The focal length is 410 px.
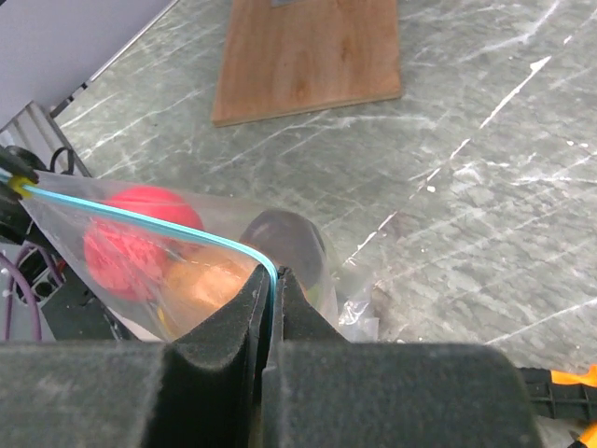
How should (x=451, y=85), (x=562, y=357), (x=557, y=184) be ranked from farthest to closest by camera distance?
(x=451, y=85) > (x=557, y=184) > (x=562, y=357)

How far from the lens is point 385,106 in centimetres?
42.6

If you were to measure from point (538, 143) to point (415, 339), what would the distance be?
0.205 m

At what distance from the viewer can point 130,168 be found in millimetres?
515

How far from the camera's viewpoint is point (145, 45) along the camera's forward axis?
612 millimetres

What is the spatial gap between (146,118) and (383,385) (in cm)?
57.4

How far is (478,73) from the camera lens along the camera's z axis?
407 millimetres

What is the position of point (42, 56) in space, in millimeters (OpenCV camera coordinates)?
(-393, -257, 605)

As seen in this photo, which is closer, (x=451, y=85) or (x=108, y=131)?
(x=451, y=85)

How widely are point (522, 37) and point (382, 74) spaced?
0.141 meters

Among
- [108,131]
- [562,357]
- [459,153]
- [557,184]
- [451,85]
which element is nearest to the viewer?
[562,357]

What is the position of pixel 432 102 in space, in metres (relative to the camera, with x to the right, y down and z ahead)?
(0.135, -0.123, 0.410)

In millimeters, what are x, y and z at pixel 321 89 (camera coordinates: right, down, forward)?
(25, -149, 447)

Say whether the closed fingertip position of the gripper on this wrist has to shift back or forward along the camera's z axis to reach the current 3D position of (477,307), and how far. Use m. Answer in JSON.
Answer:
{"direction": "forward", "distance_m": 0.175}

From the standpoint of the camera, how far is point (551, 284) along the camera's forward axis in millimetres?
313

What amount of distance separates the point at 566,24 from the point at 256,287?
1.468ft

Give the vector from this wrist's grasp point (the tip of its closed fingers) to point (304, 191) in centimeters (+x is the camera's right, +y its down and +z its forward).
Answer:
(1.4, -5.1, 26.8)

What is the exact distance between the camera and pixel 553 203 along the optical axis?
33.6 centimetres

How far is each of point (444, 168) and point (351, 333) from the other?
0.175m

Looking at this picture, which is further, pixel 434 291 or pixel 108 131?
pixel 108 131

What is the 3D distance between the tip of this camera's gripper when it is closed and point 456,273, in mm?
237

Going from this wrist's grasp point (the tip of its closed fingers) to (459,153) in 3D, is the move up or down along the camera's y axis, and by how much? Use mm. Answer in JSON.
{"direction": "up", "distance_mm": 84}

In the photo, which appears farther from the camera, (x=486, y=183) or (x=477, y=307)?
(x=486, y=183)

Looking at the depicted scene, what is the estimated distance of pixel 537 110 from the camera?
1.220ft

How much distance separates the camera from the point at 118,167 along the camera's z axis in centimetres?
52.1

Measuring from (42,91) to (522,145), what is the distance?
26.91 inches

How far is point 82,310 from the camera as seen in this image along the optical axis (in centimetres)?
44.2
